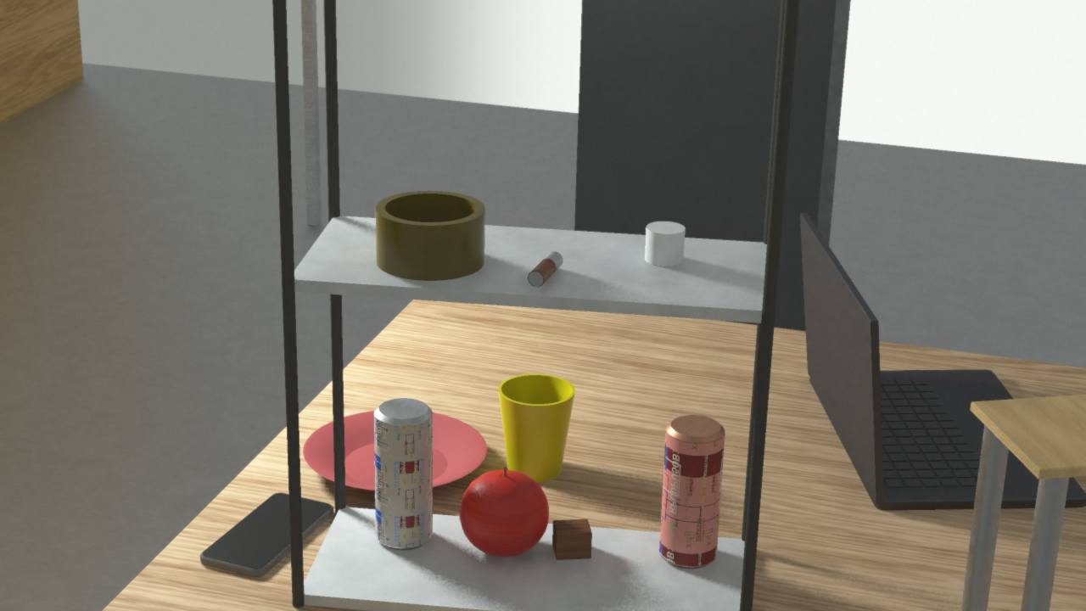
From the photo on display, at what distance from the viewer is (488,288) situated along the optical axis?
1442 millimetres

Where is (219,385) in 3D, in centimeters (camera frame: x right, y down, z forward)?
(-72.7, 18.0, 397.7)

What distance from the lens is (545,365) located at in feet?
6.79

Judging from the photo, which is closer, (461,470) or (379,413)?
(379,413)

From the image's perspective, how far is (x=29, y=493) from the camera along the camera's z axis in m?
3.48

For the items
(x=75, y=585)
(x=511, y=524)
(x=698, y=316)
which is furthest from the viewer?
(x=75, y=585)

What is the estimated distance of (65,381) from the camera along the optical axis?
3.98 m

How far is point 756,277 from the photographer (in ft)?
4.86

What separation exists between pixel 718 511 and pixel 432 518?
26.5 cm

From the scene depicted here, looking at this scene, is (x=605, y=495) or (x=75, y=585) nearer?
(x=605, y=495)

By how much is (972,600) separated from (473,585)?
1.495 ft

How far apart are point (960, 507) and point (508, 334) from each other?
2.048 ft

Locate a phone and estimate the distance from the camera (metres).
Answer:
(263, 536), 1.660 metres

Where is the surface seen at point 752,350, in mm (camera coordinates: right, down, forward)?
(251, 53, 2125)

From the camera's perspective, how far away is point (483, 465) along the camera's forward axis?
5.989 feet

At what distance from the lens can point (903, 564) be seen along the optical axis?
1.66 meters

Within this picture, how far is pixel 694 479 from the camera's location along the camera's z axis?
158.0 centimetres

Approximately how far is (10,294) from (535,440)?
3010 mm

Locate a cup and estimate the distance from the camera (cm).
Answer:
(535,423), 175.8 cm
